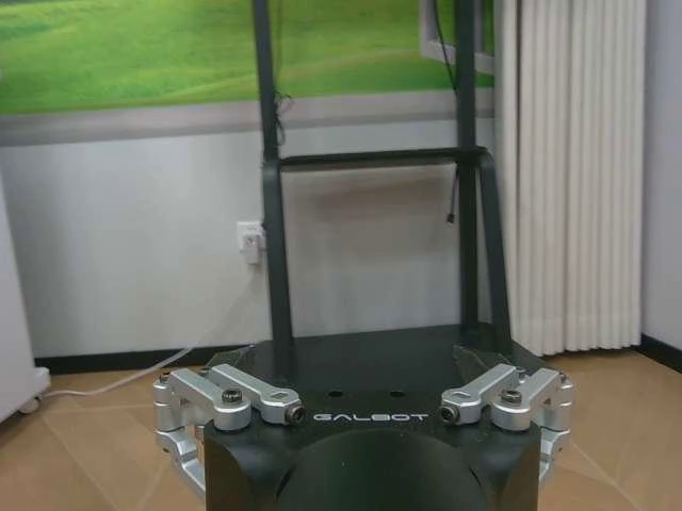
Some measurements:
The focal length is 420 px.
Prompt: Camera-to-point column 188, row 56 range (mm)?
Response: 1156 millimeters

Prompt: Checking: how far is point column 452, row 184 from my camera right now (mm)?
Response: 1155 millimeters

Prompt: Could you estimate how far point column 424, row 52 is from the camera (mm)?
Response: 1179 millimeters

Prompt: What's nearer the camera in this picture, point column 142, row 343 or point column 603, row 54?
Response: point column 603, row 54

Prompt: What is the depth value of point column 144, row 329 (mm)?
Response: 1274 millimeters

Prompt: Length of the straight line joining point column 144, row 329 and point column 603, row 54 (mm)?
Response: 1486 millimeters

